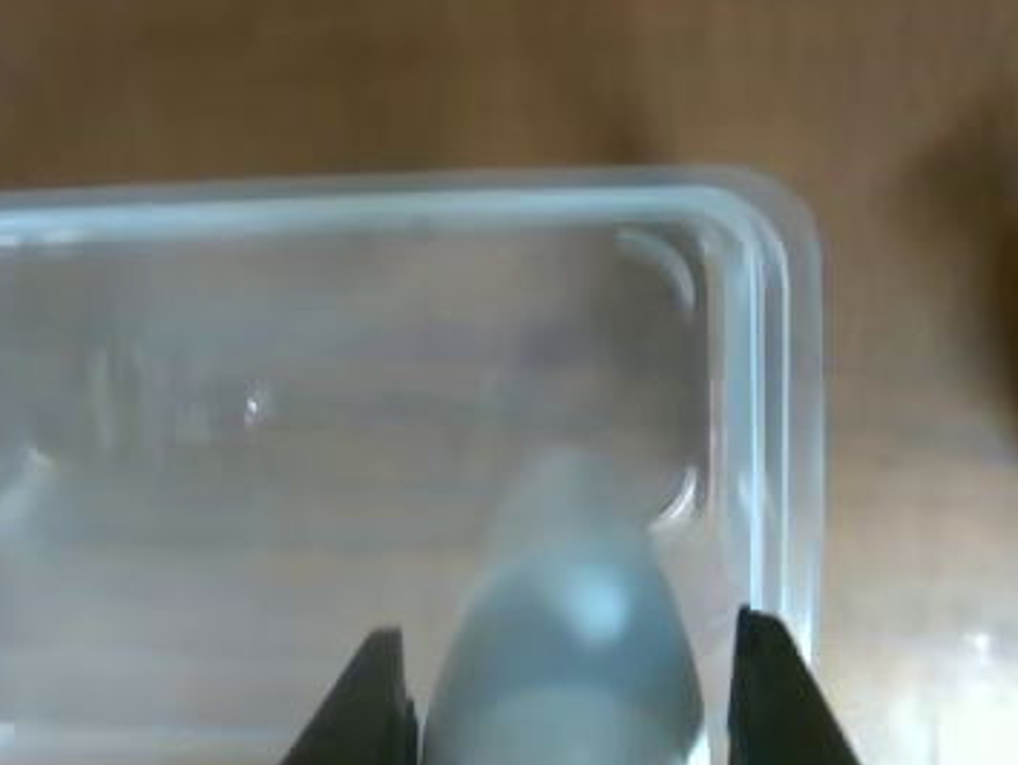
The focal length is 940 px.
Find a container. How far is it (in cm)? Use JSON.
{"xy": [56, 450], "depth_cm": 32.6}
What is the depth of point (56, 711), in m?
0.343
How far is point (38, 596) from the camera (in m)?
0.336
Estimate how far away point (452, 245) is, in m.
0.299
